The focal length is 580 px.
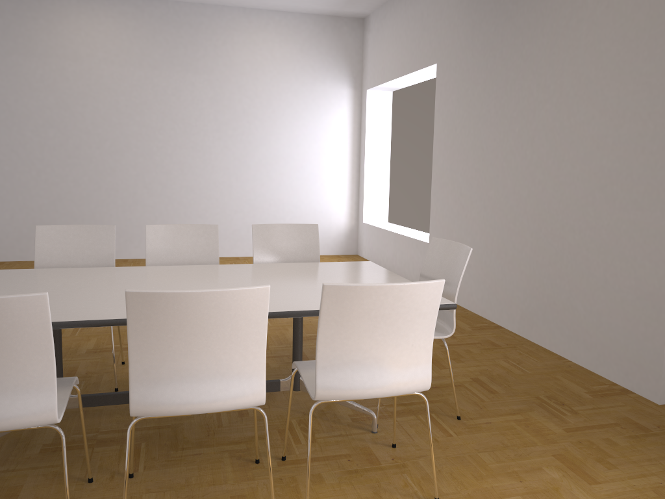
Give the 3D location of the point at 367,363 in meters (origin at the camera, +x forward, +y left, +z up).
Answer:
(2.17, -0.13, -0.48)

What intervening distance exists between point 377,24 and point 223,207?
3328 mm

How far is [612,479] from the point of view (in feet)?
8.30

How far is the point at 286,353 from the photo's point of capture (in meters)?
4.14

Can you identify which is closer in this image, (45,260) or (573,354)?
(45,260)

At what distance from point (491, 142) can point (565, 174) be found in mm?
1065

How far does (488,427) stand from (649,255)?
145cm

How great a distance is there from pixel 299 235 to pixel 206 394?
2.15 m

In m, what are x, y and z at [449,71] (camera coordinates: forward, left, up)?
(5.86, -1.19, 1.68)

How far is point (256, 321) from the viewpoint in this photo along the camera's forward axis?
2.02 meters

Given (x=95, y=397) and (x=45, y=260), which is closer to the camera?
(x=95, y=397)

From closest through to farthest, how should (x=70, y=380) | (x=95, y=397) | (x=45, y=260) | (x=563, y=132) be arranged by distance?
(x=70, y=380)
(x=95, y=397)
(x=45, y=260)
(x=563, y=132)

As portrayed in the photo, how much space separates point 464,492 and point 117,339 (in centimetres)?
295

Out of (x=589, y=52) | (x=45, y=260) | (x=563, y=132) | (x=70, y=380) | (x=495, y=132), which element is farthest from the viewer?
(x=495, y=132)

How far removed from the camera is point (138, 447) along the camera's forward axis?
8.91 ft

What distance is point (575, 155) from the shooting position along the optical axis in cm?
404

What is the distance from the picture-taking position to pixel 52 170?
760cm

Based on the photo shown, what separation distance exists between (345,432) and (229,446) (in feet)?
1.91

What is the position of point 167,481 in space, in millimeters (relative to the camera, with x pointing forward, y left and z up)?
(2433, 699, -1032)

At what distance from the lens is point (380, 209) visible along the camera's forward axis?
8.65 m

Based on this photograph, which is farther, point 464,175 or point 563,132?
point 464,175

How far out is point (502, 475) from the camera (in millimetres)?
2542

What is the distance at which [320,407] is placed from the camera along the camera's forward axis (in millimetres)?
3216
